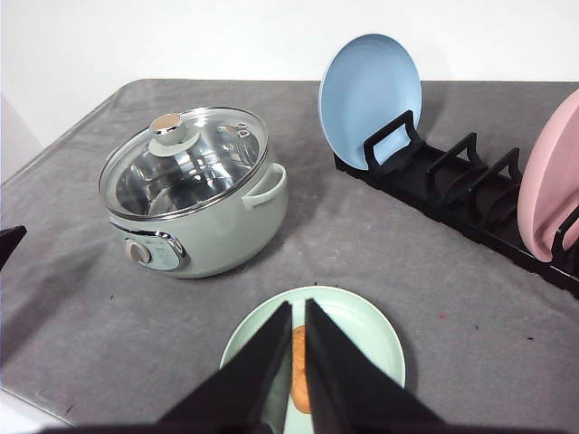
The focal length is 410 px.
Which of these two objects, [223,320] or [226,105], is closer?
[223,320]

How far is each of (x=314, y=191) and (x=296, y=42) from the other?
16.10 inches

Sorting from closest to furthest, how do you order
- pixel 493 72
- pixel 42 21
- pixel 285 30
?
pixel 493 72, pixel 285 30, pixel 42 21

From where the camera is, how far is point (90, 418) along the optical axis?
47.0 cm

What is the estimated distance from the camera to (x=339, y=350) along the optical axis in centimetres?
9.2

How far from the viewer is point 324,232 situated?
1.965ft

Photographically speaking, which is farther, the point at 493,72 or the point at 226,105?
the point at 226,105

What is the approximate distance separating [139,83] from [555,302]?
107.7 cm

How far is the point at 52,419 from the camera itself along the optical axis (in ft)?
1.564

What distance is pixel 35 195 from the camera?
0.821 meters

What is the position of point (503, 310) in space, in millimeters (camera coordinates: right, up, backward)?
(232, -107, -464)

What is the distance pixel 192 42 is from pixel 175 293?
0.684 m

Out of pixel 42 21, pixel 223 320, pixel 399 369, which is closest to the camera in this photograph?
pixel 399 369

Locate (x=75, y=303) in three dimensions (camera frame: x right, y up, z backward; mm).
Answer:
(-322, -127, -598)

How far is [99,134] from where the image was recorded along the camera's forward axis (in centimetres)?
95.5

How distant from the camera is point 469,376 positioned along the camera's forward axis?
1.382ft

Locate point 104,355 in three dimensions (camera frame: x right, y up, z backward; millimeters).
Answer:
(-246, -179, -525)

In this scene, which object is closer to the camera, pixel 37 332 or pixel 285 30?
pixel 37 332

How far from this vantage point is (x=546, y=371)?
1.346ft

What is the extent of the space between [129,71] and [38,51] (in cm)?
32.9

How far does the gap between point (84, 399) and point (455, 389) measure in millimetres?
421

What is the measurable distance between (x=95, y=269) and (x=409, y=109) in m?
0.557

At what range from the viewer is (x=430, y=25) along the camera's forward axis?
30.19 inches
